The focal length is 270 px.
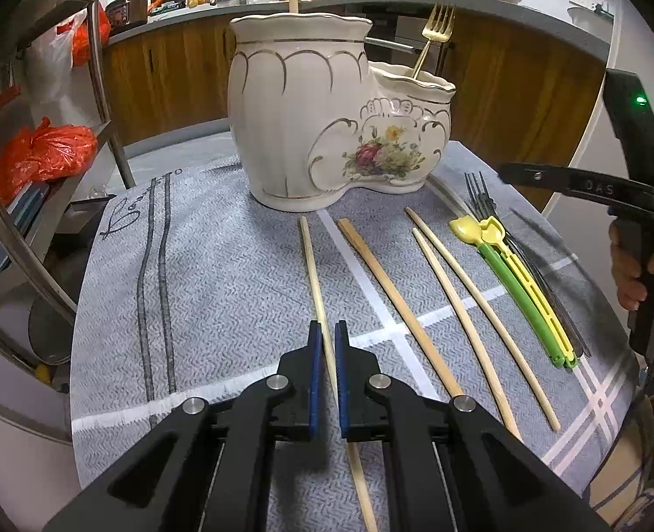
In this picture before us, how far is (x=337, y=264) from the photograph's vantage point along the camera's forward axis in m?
0.162

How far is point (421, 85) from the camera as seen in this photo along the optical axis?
140 mm

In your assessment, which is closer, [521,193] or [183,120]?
[521,193]

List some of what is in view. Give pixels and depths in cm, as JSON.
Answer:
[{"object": "bench", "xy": [198, 262], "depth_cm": 15.3}]

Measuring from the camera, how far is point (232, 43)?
0.994 meters

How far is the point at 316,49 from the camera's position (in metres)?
0.103

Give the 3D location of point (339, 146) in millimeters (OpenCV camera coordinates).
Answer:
(8, -71, 149)

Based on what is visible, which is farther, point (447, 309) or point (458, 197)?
point (458, 197)

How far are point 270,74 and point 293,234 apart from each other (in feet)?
0.333

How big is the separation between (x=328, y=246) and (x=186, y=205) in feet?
0.379

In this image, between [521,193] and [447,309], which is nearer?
[447,309]

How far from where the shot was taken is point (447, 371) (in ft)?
0.396

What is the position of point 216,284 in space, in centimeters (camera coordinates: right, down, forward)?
(-6.3, 1.1, 14.5)

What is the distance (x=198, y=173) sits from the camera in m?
0.206

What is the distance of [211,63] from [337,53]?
147.9 cm

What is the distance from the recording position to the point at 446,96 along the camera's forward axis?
15.1 centimetres

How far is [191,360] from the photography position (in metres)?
0.115

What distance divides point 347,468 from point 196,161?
4.679 feet
